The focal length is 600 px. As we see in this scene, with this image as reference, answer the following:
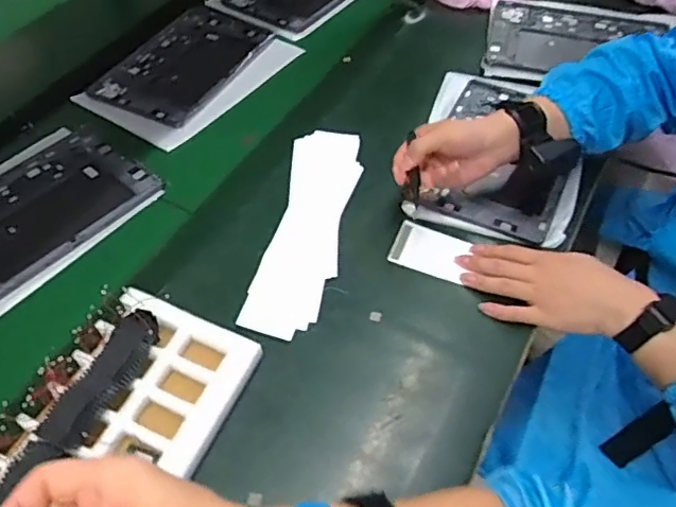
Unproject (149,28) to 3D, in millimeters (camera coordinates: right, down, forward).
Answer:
(-293, -349, 922)

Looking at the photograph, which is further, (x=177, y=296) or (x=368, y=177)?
(x=368, y=177)

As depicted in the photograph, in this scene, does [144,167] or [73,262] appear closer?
[73,262]

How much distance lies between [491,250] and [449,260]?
0.047 meters

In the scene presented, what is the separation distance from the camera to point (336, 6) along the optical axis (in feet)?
3.095

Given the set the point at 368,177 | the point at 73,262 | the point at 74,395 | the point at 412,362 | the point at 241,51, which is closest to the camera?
the point at 74,395

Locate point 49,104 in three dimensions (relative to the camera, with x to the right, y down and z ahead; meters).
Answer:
(-0.401, -0.207, 0.823)

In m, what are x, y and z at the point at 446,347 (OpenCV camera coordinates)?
(0.105, 0.091, 0.584)

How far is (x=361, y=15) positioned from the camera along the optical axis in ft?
3.016

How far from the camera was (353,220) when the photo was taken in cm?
67.3

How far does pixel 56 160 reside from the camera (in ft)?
2.458

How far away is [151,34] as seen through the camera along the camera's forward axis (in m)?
0.918

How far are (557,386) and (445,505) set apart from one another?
1.378ft

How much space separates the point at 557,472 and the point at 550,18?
643mm

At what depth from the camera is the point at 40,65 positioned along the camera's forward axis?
1285mm

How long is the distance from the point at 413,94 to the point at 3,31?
2.553 ft

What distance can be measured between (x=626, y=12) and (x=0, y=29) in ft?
3.559

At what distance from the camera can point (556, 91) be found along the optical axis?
0.673m

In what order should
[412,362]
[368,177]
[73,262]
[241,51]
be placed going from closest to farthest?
1. [412,362]
2. [73,262]
3. [368,177]
4. [241,51]

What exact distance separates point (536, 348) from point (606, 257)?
0.680 ft

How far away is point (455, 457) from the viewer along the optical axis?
52.2 cm

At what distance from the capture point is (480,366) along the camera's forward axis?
22.51 inches

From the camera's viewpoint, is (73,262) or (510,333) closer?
(510,333)
